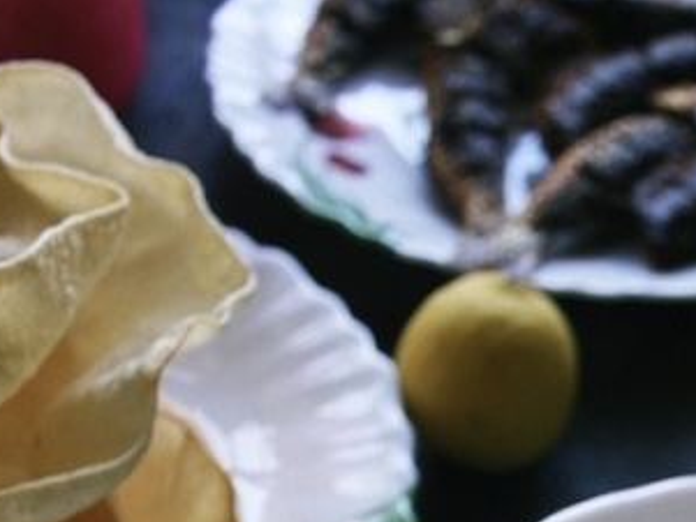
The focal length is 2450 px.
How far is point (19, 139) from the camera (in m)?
0.482
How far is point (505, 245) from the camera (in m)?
0.602
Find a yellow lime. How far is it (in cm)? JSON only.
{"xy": [489, 370], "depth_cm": 54.8}
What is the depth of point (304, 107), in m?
0.653
